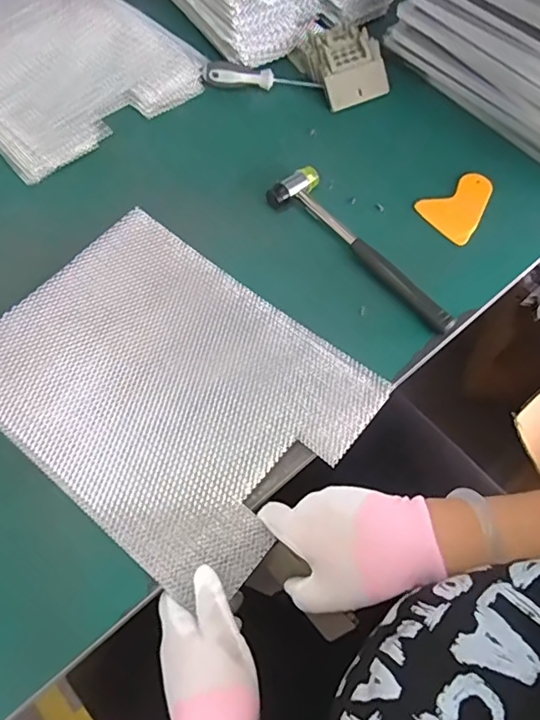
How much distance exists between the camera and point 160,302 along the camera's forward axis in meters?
0.52

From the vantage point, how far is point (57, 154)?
0.59 metres

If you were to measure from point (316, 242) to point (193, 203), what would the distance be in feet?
0.55

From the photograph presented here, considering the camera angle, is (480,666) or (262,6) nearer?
(480,666)

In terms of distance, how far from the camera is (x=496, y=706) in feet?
0.82

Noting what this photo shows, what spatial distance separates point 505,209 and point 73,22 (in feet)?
1.96

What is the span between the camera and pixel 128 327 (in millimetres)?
512

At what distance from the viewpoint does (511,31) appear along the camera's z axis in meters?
0.56

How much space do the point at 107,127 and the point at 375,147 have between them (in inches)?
12.49

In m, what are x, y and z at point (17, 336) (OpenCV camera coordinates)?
(-0.238, -0.023, 0.493)

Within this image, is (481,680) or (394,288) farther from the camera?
(394,288)

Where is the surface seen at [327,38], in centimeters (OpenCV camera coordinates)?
(7.2, -40.4, 65.4)

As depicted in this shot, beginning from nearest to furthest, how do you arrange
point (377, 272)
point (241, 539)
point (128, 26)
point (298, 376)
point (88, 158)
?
point (241, 539) < point (298, 376) < point (377, 272) < point (88, 158) < point (128, 26)

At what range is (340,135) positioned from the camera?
2.063 ft

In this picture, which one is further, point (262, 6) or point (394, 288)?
point (262, 6)

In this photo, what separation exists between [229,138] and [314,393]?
1.169ft

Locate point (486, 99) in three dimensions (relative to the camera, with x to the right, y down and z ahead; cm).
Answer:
(25.9, -31.2, 62.5)

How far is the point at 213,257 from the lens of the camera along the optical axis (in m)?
0.62

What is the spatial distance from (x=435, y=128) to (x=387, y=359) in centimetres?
31.4

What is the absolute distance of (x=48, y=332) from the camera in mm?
499

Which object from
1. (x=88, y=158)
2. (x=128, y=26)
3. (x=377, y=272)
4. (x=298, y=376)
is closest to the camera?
(x=298, y=376)

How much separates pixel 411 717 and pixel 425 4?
2.301 ft

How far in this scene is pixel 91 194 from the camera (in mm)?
619
